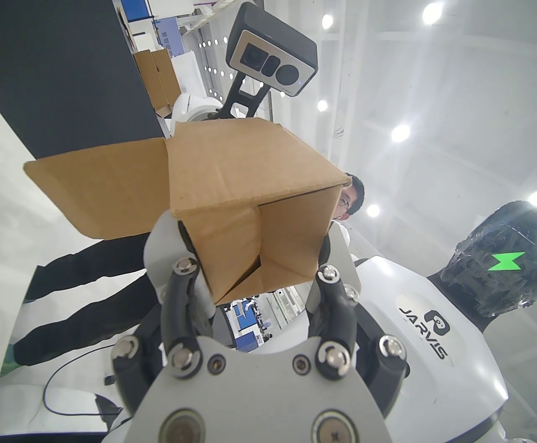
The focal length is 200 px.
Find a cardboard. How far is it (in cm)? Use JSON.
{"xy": [155, 68], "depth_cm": 75.9}
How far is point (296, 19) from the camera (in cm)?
385.2
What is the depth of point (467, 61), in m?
2.131
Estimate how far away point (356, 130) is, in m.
3.907
